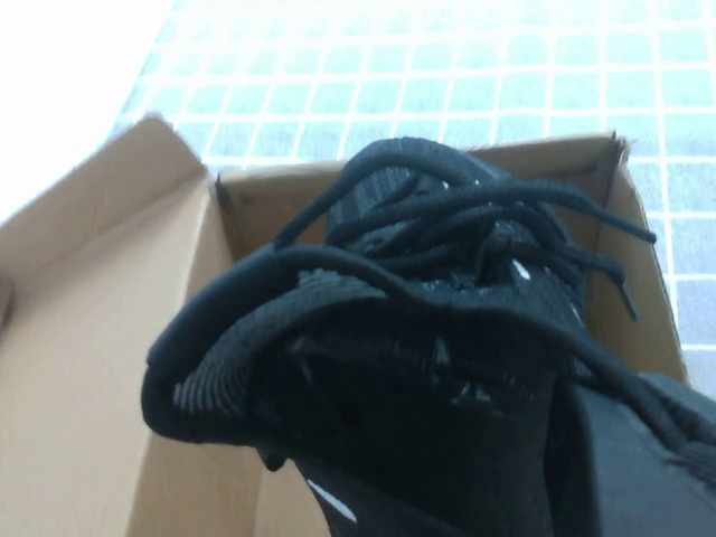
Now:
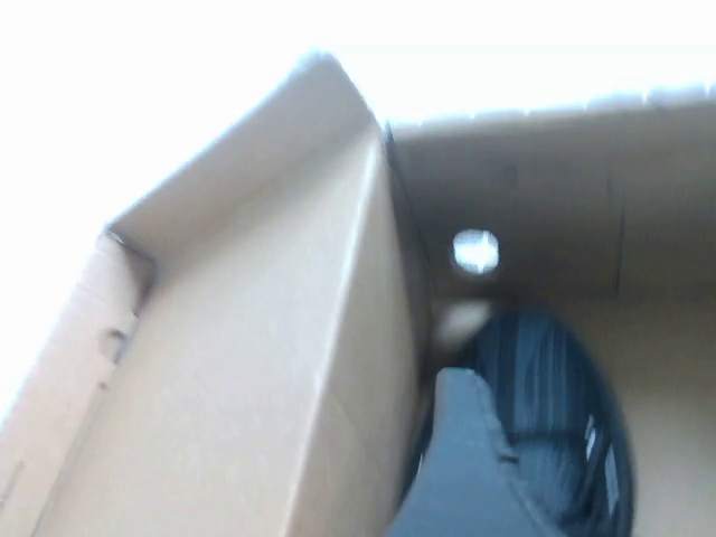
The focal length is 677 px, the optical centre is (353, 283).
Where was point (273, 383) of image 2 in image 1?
[123, 409]
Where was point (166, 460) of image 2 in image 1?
[35, 480]
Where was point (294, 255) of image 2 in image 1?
[141, 288]
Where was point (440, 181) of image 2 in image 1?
[269, 213]
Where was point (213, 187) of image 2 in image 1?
[64, 220]
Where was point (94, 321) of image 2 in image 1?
out of view
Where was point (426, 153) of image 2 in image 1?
[253, 192]
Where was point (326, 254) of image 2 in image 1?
[167, 289]
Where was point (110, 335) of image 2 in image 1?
out of view
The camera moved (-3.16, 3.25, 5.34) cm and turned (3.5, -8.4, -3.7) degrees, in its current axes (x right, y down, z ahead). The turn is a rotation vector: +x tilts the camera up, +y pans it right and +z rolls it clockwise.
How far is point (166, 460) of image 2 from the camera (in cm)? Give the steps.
In image 1: (35, 480)
Lens distortion: small
Without the rotation = (35, 480) rotated by (-3.5, 8.4, 3.7) degrees = (132, 496)
Shift in y = 496 - 460 = 36 px
Pixels from centre = 496 - 283 = 213 px
Depth = (focal length * move down - pixels from centre * move ahead) / shift = (677 * 3.25 - 213 * 5.34) / 36 = (2200.25 - 1137.42) / 36 = 1062.83 / 36 = 29.5 cm
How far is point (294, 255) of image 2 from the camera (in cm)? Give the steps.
In image 1: (141, 288)
Lens distortion: small
Without the rotation = (141, 288) rotated by (-3.5, 8.4, 3.7) degrees = (244, 318)
Shift in y = 318 - 255 = 63 px
Pixels from centre = 318 - 283 = 35 px
Depth = (focal length * move down - pixels from centre * move ahead) / shift = (677 * 3.25 - 35 * 5.34) / 63 = (2200.25 - 186.9) / 63 = 2013.35 / 63 = 32.0 cm
